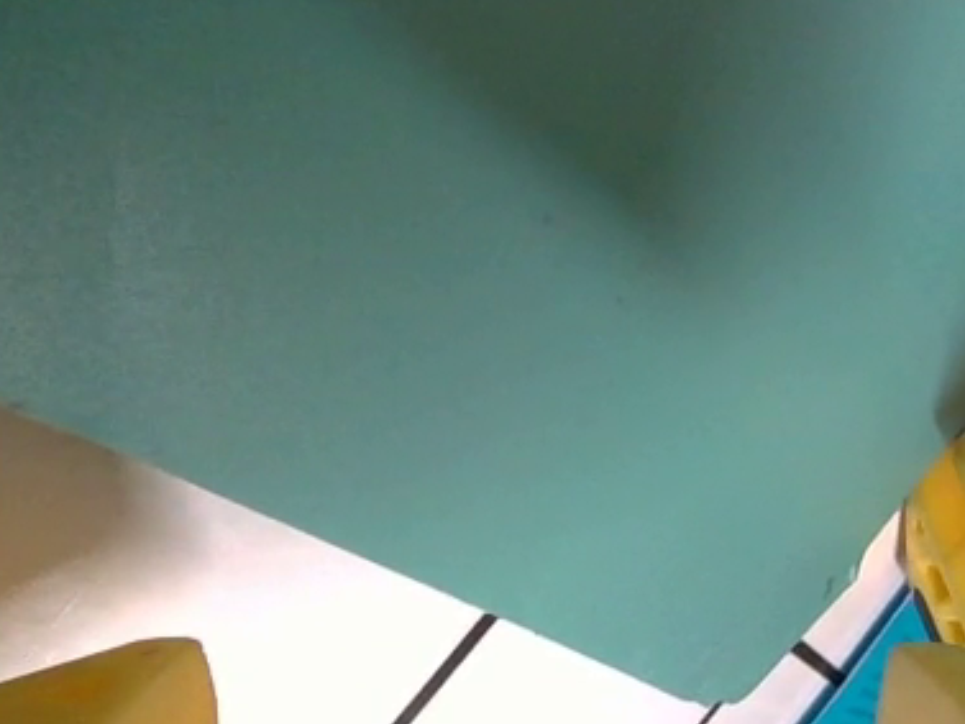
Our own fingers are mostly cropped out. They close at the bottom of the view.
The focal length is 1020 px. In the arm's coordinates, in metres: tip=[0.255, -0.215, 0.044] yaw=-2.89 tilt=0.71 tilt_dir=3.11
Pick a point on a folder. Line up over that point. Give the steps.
Folder: at (357, 85)
Going straight down, the gripper lands at: (360, 492)
Gap right in the picture ≈ 0.006 m
Gap up in the picture ≈ 0.047 m
Picture right, in the arm's axes = (cos(yaw), sin(yaw)) = (cos(-2.89), sin(-2.89)) = (-0.969, -0.249)
Picture up, in the arm's axes = (-sin(yaw), cos(yaw)) = (0.249, -0.969)
Move = gap right × picture right + gap up × picture up = 0.006 × (-0.969, -0.249) + 0.047 × (0.249, -0.969) = (0.006, -0.047) m
Goal = tip + move = (0.255, -0.215) + (0.006, -0.047) = (0.261, -0.262) m
Distance to move = √(0.006² + (-0.047)²) = 0.047 m
Lined up already (within 0.02 m)? 0.047 ≥ 0.02, so no
